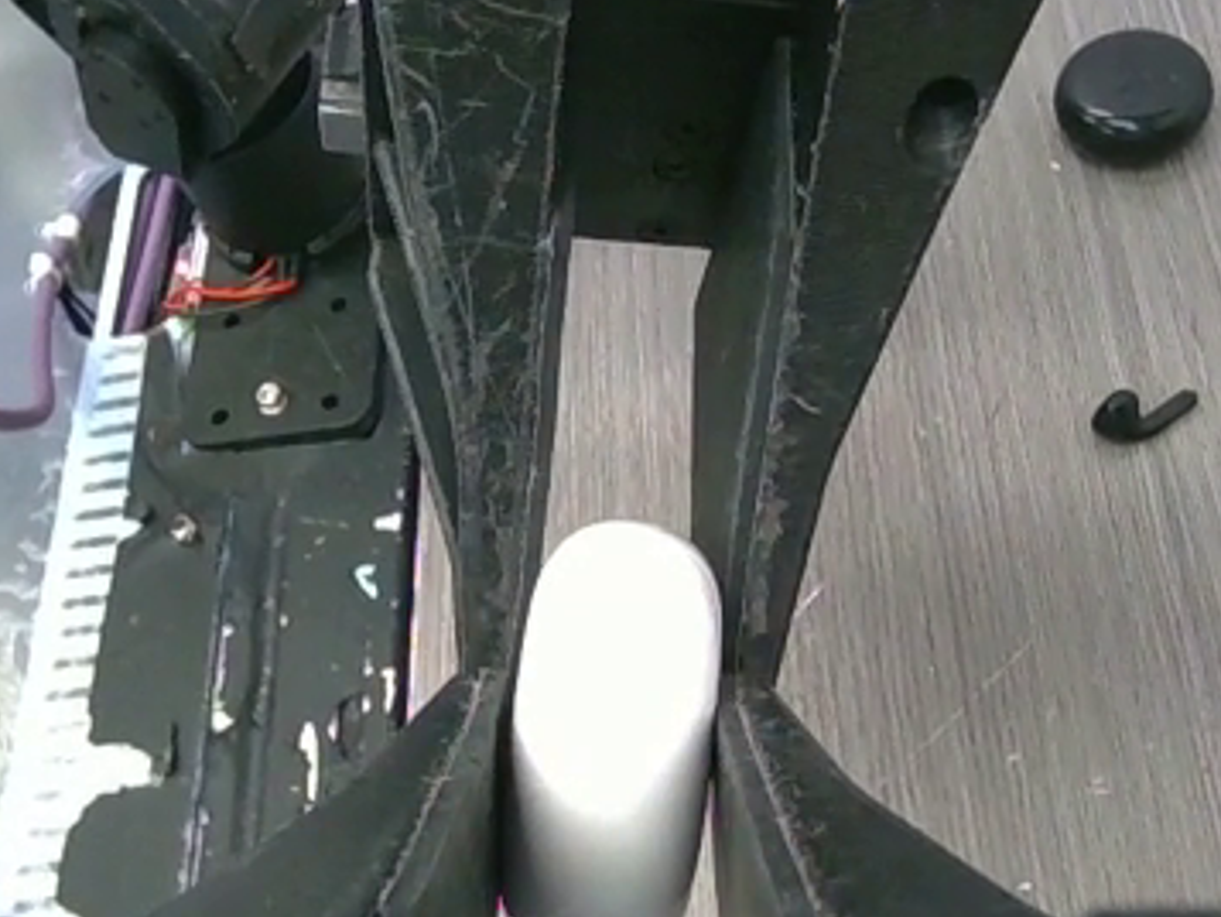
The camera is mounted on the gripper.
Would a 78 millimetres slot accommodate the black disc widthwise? yes
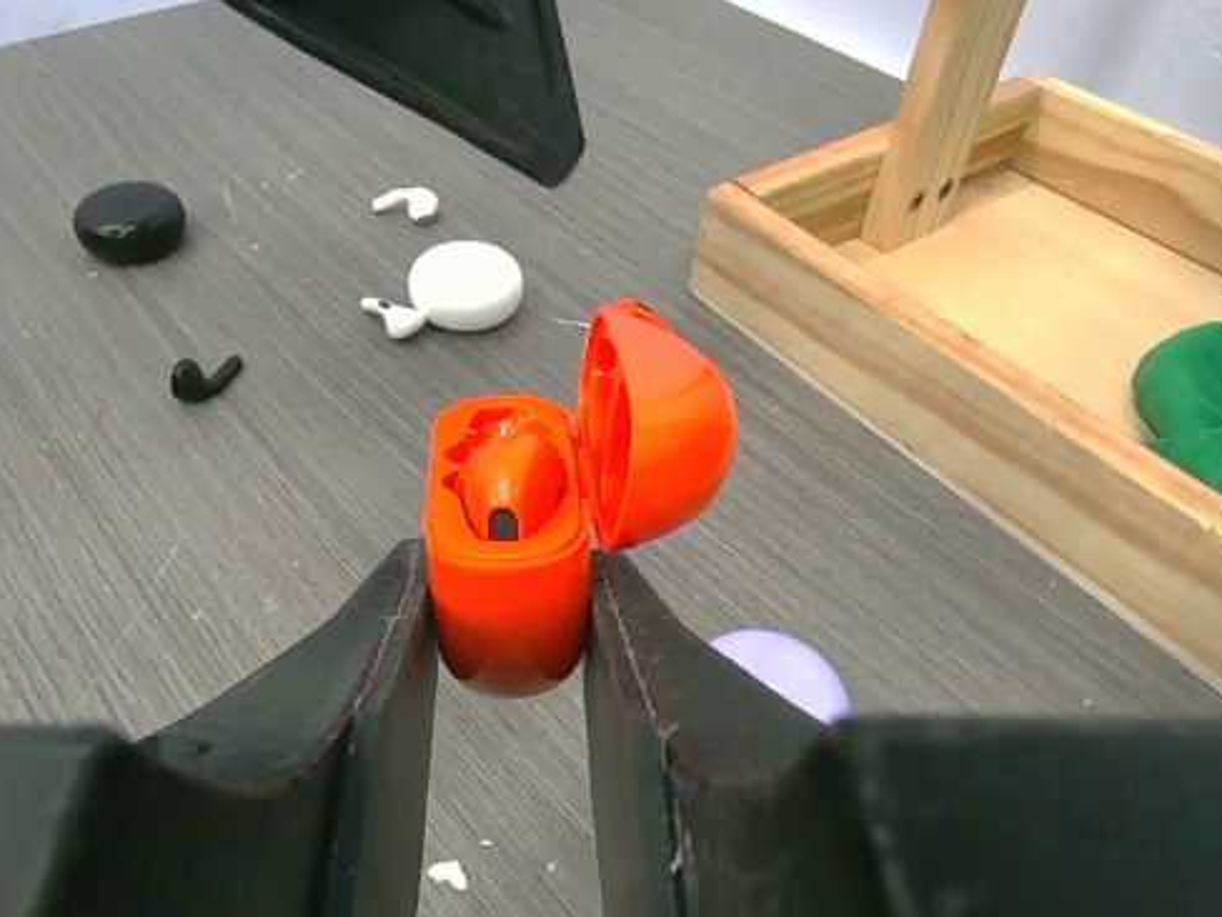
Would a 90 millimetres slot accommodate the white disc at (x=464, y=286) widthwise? yes
